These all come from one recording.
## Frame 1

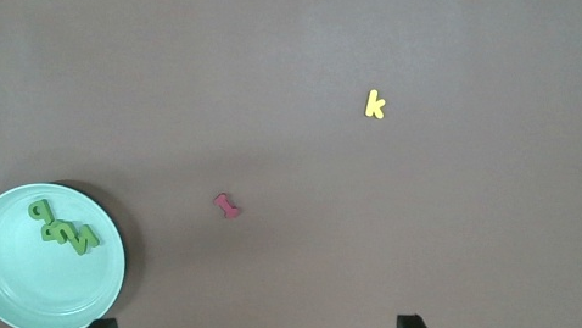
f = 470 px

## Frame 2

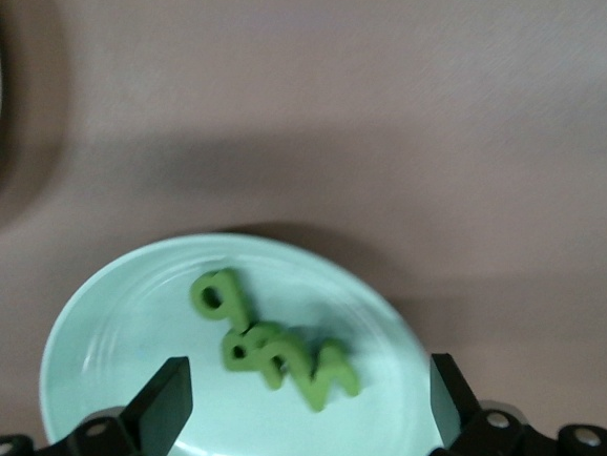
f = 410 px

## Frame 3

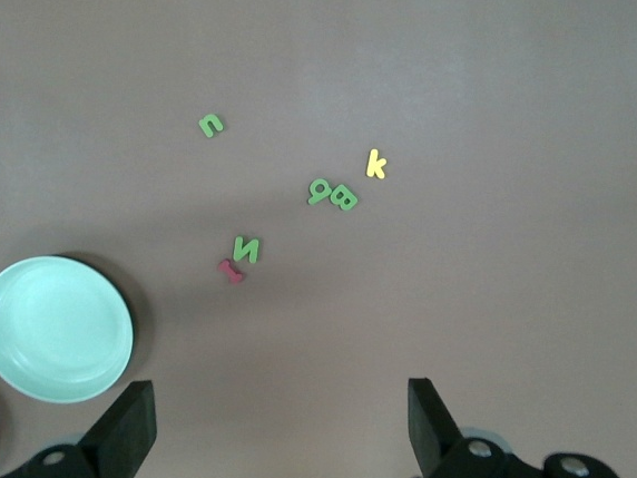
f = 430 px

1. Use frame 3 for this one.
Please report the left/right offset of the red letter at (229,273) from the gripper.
Left 3.5 inches.
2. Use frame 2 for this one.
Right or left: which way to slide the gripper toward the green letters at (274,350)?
Left.
